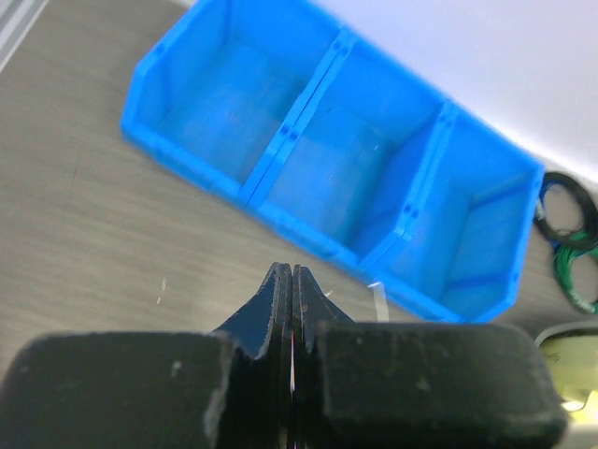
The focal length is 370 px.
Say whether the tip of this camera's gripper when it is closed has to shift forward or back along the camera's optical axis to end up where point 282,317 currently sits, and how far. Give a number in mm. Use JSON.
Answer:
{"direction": "back", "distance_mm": 59}

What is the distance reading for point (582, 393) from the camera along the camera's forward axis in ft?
1.373

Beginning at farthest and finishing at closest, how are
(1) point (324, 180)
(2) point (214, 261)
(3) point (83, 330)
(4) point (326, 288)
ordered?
(1) point (324, 180)
(4) point (326, 288)
(2) point (214, 261)
(3) point (83, 330)

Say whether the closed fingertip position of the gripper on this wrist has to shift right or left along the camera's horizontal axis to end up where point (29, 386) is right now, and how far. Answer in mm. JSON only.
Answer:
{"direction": "left", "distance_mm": 20}

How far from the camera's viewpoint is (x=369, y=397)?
0.031 metres

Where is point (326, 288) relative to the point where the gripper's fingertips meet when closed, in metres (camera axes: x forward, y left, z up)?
(0.304, -0.036, -0.058)

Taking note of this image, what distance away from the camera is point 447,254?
0.520 m

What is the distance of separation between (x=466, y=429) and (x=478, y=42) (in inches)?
22.82

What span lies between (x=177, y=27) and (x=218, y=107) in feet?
0.394

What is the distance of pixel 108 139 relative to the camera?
1.371 feet

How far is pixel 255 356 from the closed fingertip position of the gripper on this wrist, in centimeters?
10.7

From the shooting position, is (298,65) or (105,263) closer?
(105,263)

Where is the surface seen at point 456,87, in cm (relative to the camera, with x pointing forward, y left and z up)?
(56.9, -24.4, 21.7)

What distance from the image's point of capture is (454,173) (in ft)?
1.761

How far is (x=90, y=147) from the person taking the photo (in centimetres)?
40.9

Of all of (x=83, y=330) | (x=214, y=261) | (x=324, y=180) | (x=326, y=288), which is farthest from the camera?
(x=324, y=180)

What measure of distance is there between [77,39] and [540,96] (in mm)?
642

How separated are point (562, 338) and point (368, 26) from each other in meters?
0.490

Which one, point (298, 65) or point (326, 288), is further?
point (298, 65)

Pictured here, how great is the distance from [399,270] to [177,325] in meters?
0.285

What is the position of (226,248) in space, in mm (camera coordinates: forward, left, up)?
(427, 85, -25)

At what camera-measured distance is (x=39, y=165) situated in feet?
1.271

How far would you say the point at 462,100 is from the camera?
23.20 inches

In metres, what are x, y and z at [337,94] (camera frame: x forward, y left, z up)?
(0.506, -0.052, 0.181)

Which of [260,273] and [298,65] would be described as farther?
[298,65]

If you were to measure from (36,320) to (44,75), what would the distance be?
10.77 inches

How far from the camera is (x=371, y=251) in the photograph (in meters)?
0.398
